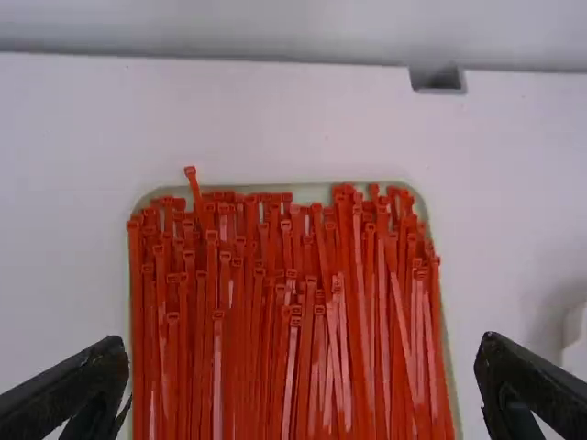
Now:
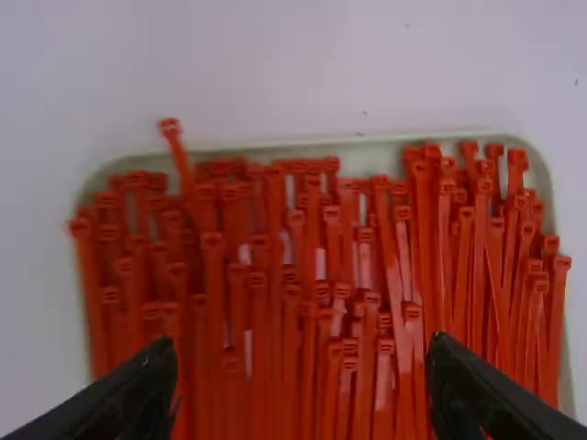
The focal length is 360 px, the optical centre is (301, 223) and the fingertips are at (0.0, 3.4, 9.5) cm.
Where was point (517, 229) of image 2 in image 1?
[406, 239]
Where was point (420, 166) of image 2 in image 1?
[341, 197]
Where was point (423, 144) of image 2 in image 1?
[343, 184]
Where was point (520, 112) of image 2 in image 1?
[410, 169]
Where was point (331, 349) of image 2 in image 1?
[283, 310]
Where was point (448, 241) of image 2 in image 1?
[359, 244]
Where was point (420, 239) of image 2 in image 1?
[342, 243]
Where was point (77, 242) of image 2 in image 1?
[130, 234]
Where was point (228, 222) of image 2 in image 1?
[222, 226]
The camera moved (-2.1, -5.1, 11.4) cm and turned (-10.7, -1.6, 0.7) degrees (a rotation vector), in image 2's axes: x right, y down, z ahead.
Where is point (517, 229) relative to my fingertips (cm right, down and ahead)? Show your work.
In image 1: (406, 239)
Lens distortion: small
With the camera's turn undone = (406, 239) rotated by (10.7, 1.6, -0.7) degrees = (418, 170)
Parallax in x = 418 - 517 = -99 px
Pixels from centre = 418 - 301 = 117 px
Depth = (focal length * move right - pixels from centre * move ahead) / parallax = (360 * (-2.1) - 117 * 11.4) / (-99) = (-756 - 1333.8) / (-99) = -2089.8 / (-99) = 21.1 cm
Right of the camera = (x - centre x) * depth / focal length = (517 - 301) * 21.1 / 360 = 12.7 cm
Down from the camera = (y - centre y) * depth / focal length = (229 - 223) * 21.1 / 360 = 0.4 cm
Offset = (right, down, depth) - fingertips = (12.7, 0.4, 21.1) - (0.0, 3.4, 9.5) = (12.7, -3.0, 11.6) cm
Between the fingers? no
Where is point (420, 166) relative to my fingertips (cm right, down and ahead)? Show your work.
In image 1: (341, 197)
Lens distortion: small
With the camera's turn undone = (341, 197) rotated by (10.7, 1.6, -0.7) degrees = (352, 127)
Parallax in x = 352 - 420 = -68 px
Pixels from centre = 352 - 301 = 51 px
Depth = (focal length * move right - pixels from centre * move ahead) / parallax = (360 * (-2.1) - 51 * 11.4) / (-68) = (-756 - 581.4) / (-68) = -1337.4 / (-68) = 19.7 cm
Right of the camera = (x - centre x) * depth / focal length = (420 - 301) * 19.7 / 360 = 6.5 cm
Down from the camera = (y - centre y) * depth / focal length = (166 - 223) * 19.7 / 360 = -3.1 cm
Offset = (right, down, depth) - fingertips = (6.5, -3.1, 19.7) - (0.0, 3.4, 9.5) = (6.5, -6.5, 10.2) cm
Between the fingers? no
